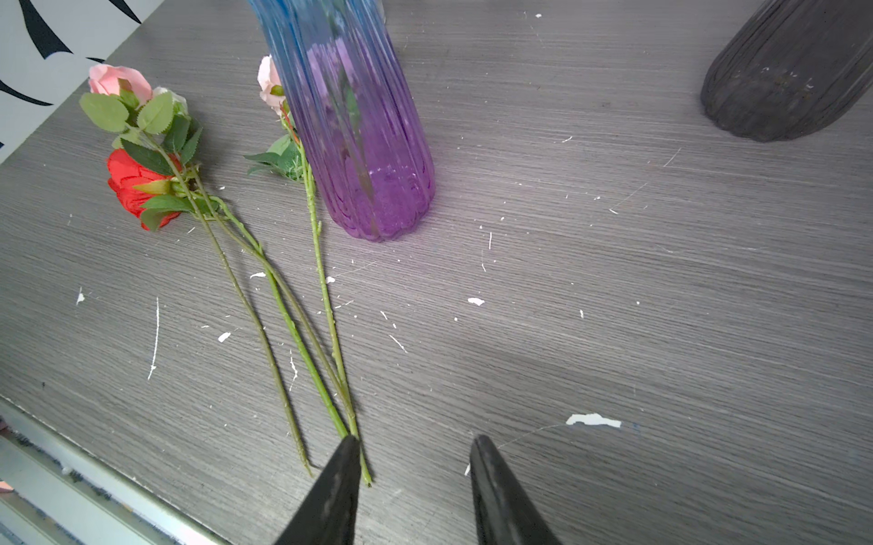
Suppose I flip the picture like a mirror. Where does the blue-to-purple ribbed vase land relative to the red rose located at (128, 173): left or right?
left
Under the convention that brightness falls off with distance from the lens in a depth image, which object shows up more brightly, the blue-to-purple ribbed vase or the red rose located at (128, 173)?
the blue-to-purple ribbed vase
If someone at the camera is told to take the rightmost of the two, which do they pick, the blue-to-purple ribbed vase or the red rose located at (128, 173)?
the blue-to-purple ribbed vase
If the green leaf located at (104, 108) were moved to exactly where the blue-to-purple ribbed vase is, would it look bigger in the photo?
yes
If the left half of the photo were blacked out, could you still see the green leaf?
no
